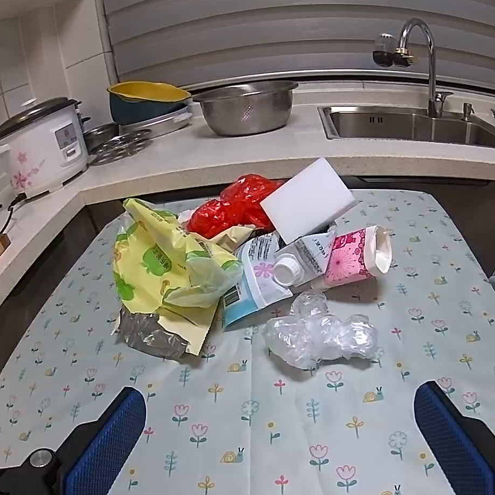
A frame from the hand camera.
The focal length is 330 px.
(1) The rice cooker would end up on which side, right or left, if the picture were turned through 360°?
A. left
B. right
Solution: A
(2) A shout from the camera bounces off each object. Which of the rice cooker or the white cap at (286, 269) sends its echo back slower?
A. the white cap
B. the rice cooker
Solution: B
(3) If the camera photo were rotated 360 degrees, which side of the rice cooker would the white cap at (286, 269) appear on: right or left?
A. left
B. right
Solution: B
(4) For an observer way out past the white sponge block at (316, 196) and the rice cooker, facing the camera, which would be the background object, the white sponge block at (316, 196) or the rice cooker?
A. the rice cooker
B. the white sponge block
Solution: B
